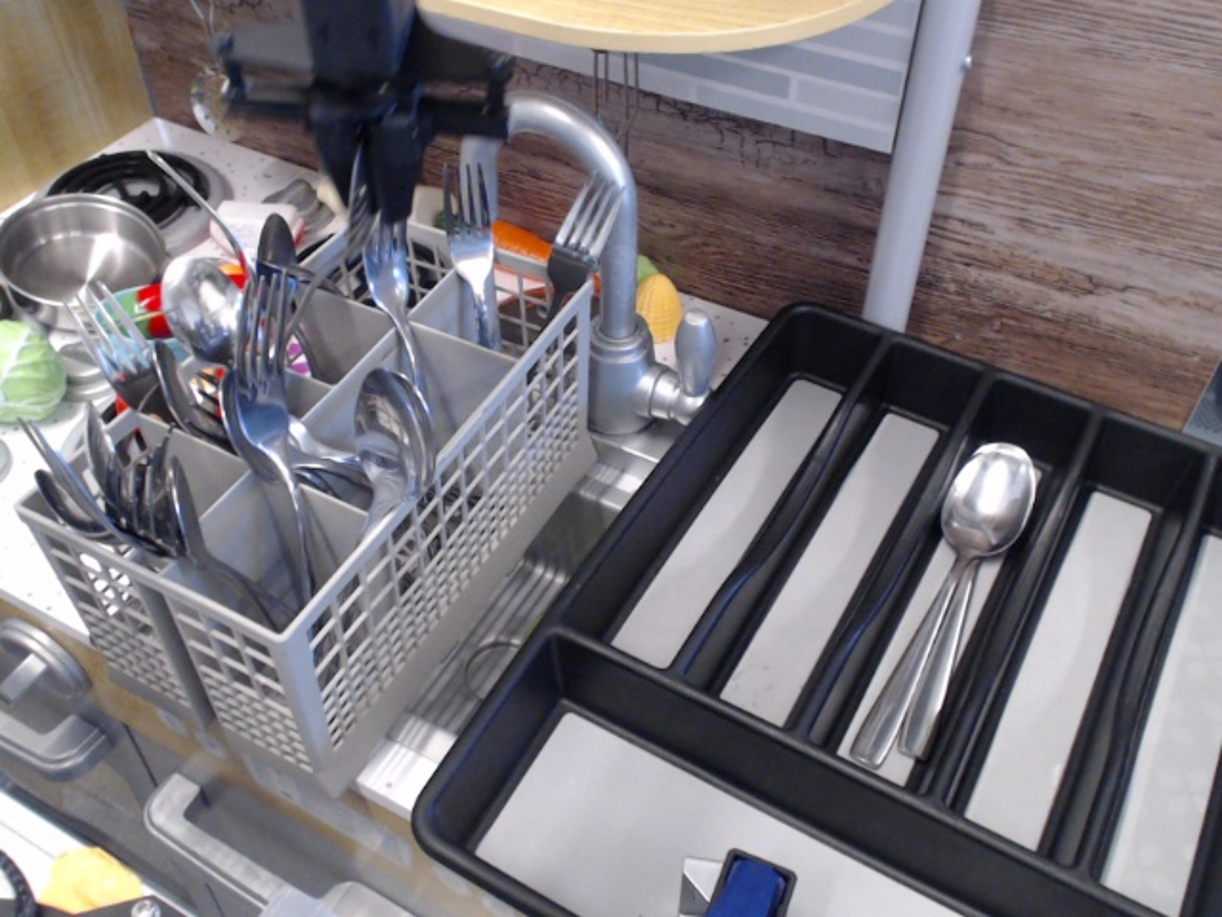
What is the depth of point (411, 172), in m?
0.419
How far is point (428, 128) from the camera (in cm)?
41.4
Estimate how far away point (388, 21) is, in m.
0.373
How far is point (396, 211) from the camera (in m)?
0.437
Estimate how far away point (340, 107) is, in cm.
40.7
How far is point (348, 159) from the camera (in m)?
0.416
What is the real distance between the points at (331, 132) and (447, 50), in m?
0.050
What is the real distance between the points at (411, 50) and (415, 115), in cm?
2.2
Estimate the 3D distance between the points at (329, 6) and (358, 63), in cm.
2.2
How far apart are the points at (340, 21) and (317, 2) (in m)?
0.009
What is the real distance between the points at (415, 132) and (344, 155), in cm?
2.9
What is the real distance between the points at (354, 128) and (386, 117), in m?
0.013
